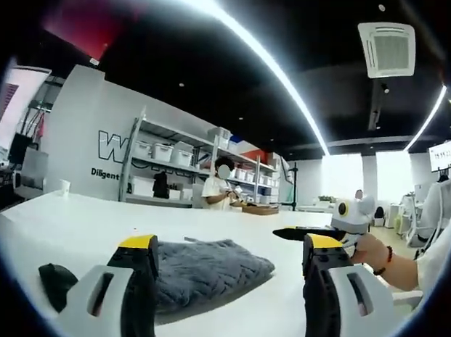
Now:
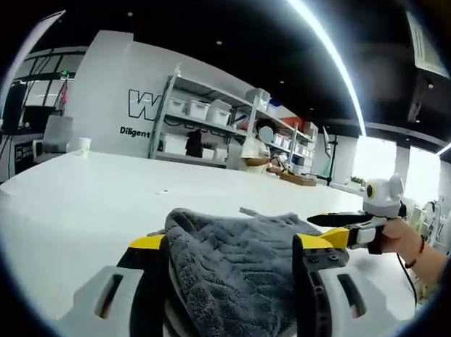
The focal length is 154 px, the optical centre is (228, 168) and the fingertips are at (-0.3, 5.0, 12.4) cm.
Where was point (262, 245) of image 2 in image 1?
[193, 257]
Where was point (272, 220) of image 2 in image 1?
[208, 244]
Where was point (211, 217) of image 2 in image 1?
[163, 242]
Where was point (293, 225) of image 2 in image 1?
[225, 247]
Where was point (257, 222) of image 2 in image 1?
[194, 245]
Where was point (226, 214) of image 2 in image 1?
[174, 240]
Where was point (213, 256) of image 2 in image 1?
[162, 264]
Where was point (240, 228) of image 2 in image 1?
[181, 248]
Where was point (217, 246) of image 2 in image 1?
[164, 258]
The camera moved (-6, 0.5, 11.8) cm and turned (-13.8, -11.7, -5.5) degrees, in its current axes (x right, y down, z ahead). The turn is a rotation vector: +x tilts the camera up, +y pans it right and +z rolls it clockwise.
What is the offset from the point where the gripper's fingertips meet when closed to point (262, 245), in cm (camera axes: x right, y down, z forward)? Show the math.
Match in image 1: (193, 257)
Lens distortion: too large to triangulate
Depth ≈ 15.6 cm
Right of the camera ≈ 3.9 cm
Down from the camera ≈ 8.7 cm
Offset = (right, down, depth) - fingertips = (3.9, 8.7, 15.6) - (-0.3, 5.0, 12.4) = (4.2, 3.7, 3.2) cm
If I closed now, would that point be between the fingertips? no
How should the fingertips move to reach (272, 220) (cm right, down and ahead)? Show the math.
Match in image 1: (208, 244)
Lens distortion: too large to triangulate
Depth ≈ 23.2 cm
Right of the camera ≈ 7.2 cm
Down from the camera ≈ 8.4 cm
Offset = (right, down, depth) - fingertips = (7.2, 8.4, 23.2) - (-0.3, 5.0, 12.4) = (7.5, 3.4, 10.8) cm
If I closed now, would that point be between the fingertips? no
